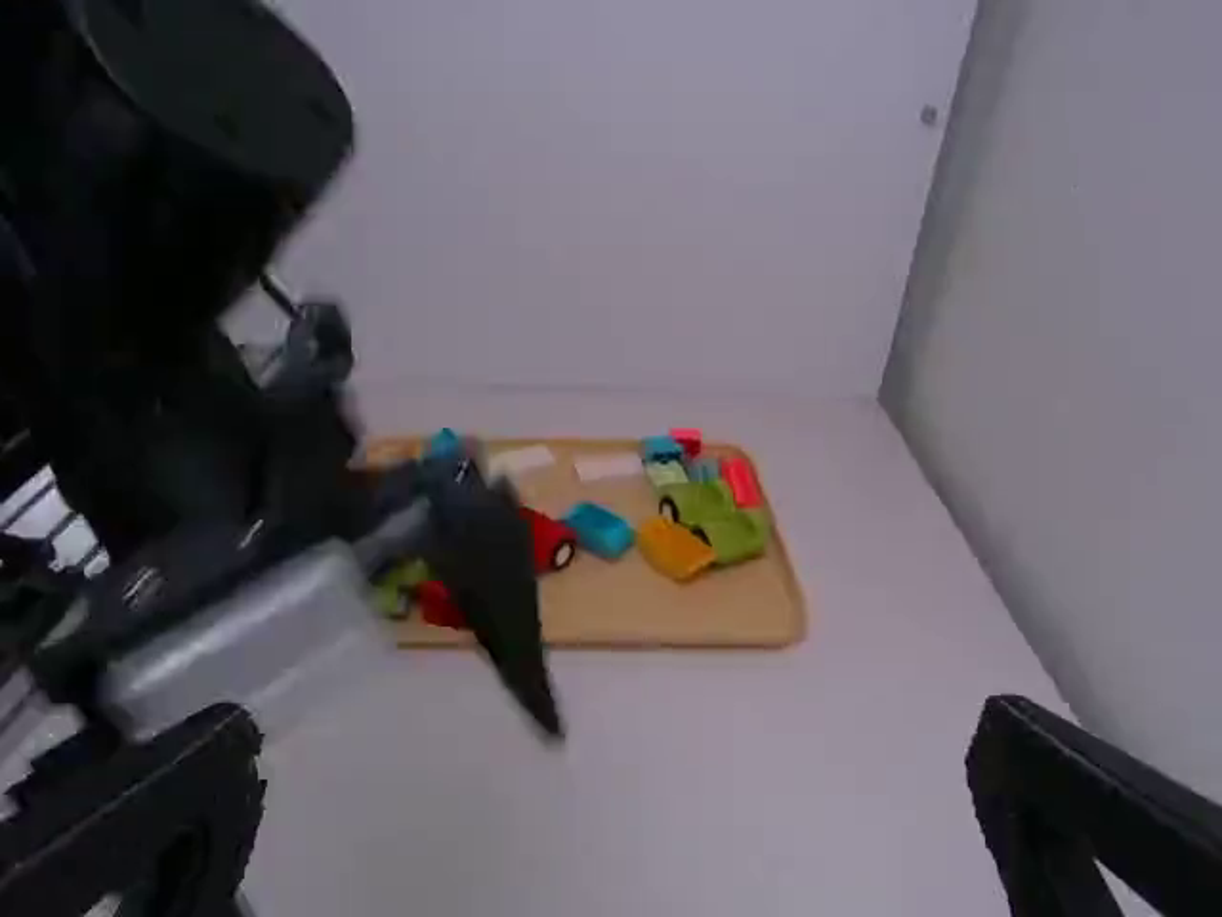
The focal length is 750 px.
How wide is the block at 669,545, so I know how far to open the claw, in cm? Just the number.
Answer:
4.0
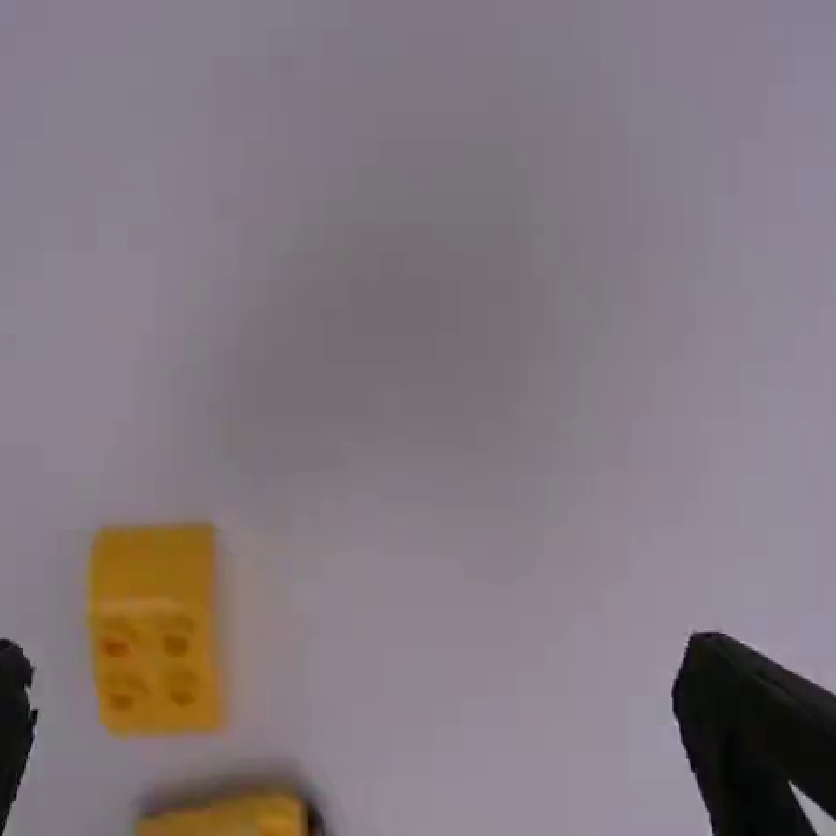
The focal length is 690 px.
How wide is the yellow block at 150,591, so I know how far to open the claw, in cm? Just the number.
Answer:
3.1
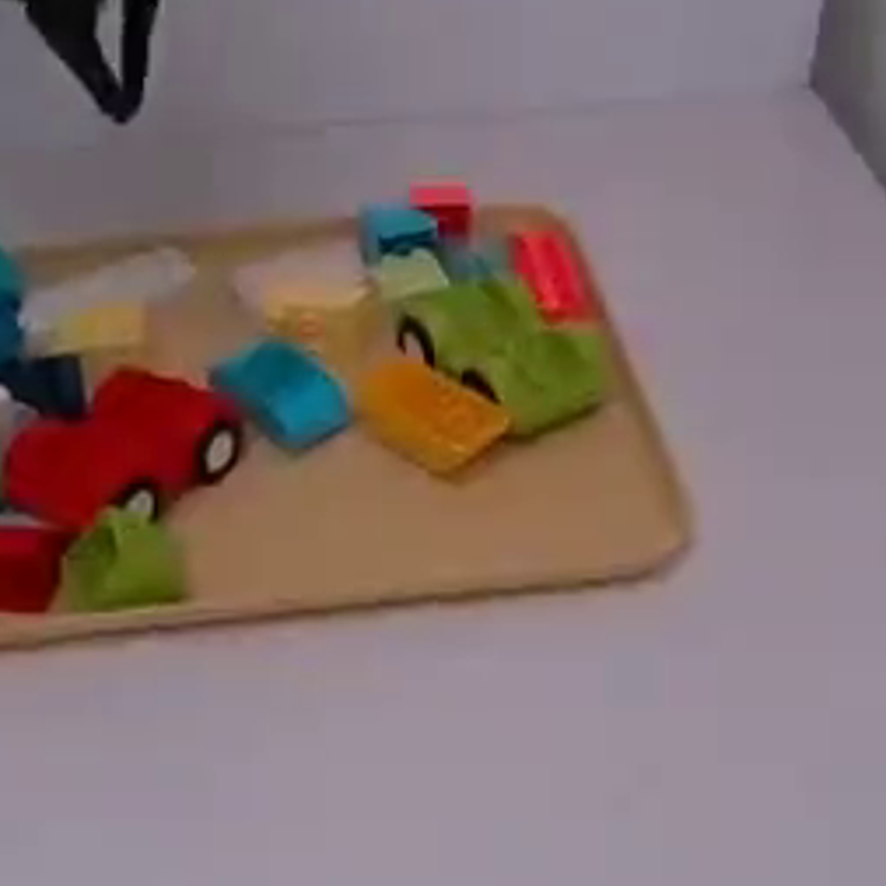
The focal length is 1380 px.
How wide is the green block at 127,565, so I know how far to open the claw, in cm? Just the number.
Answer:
4.7
